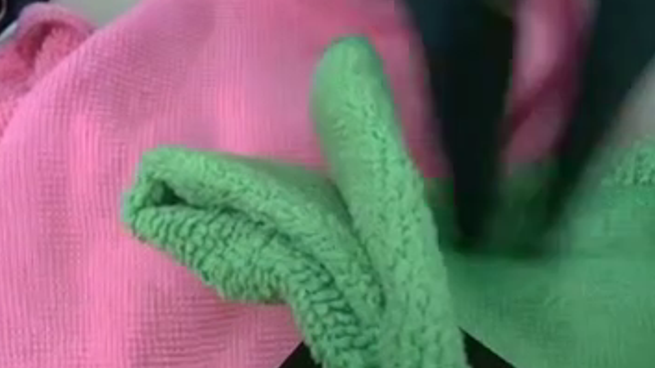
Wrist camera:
Check whether the distance from the camera to the spot at (370,113) is below 6 cm. (Y/N)
N.
Which one is closer up, the spot at (633,67) or the green towel at (372,307)?
It looks like the green towel at (372,307) is nearer.
Determine the distance from the spot at (517,267) to the green towel at (372,307).
6.9 cm
Find which of the spot at (358,74) and the spot at (139,28) lies farther from the camera.
The spot at (139,28) is more distant.
Depth reading at the spot at (600,147)?
That's 12.7 cm.
Tell me the distance from the camera to the spot at (517,267).
Looks like 14.3 cm.
How far is the spot at (56,306) from me, looking through this camera?
It's about 14.9 cm away.
